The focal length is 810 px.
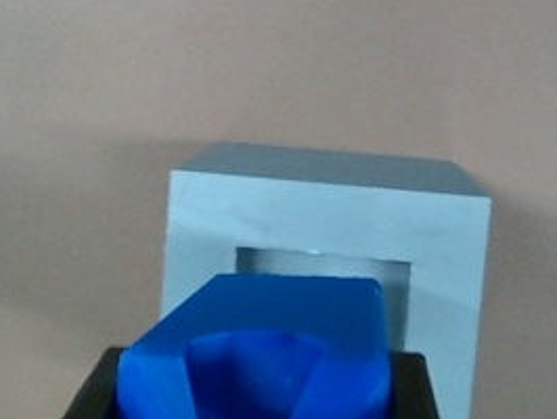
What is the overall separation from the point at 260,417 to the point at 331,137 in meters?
0.16

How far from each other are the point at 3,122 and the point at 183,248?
11.8cm

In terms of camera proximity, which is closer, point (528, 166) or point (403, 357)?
point (403, 357)

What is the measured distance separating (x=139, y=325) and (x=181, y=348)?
0.600 feet

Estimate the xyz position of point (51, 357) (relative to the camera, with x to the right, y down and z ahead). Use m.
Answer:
(-0.086, 0.055, 0.324)

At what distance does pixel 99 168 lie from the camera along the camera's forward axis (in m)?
0.31

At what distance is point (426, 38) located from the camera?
290 mm

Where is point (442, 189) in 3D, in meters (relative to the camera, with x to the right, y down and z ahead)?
(0.047, -0.006, 0.231)

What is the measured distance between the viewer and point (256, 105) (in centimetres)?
30.0

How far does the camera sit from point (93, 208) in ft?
1.02

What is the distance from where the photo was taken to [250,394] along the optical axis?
153 mm

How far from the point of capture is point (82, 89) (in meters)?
0.30

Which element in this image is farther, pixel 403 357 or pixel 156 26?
pixel 156 26

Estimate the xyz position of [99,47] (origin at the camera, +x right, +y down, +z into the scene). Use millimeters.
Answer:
(-67, -61, 300)

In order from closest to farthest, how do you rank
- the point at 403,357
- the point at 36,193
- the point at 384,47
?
the point at 403,357
the point at 384,47
the point at 36,193

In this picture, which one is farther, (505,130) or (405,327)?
(505,130)

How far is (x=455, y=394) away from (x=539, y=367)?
3.68 inches

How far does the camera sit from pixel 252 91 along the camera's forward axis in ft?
0.98

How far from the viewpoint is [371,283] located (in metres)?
0.20

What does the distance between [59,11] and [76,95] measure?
0.03m

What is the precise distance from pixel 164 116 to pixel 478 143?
11.7 centimetres

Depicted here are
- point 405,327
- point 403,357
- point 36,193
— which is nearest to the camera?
point 403,357

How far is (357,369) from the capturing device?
137 mm
